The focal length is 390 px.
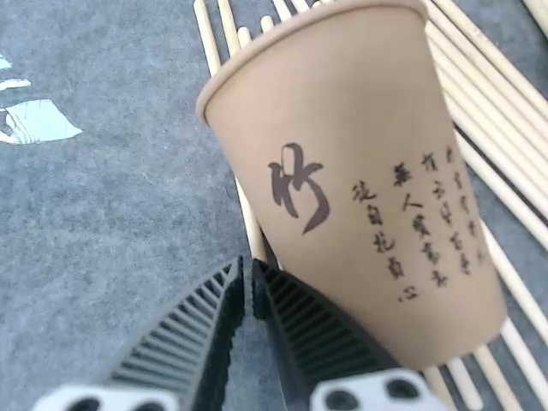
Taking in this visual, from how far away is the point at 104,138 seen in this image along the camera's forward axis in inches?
6.50

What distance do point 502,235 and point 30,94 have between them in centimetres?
20.8

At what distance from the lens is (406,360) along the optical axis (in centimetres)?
9.4

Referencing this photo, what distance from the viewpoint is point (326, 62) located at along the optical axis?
0.288ft

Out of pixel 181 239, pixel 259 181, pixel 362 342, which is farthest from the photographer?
pixel 181 239

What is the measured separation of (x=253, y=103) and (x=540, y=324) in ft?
0.436

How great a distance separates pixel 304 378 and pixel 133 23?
0.566 feet

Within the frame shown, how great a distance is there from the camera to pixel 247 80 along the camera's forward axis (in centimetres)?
9.5

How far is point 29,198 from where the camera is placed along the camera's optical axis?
0.518 ft

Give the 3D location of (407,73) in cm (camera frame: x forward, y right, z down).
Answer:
(9.1, 3.2, -3.1)

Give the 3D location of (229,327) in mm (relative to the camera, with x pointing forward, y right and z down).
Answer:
(108, -12, 34)

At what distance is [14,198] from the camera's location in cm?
15.8

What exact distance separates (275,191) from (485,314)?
0.059m

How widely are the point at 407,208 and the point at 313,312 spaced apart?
33mm

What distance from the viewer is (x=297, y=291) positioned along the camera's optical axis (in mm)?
102

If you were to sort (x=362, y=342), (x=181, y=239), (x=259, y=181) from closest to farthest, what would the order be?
(x=362, y=342) < (x=259, y=181) < (x=181, y=239)

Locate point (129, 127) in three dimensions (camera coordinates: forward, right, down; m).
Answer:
(0.167, -0.061, -0.034)

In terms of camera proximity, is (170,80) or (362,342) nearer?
(362,342)

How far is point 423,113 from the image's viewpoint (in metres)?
0.092

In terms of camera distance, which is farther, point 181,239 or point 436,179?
point 181,239

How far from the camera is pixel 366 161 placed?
0.291 feet

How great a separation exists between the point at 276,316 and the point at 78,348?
0.091m
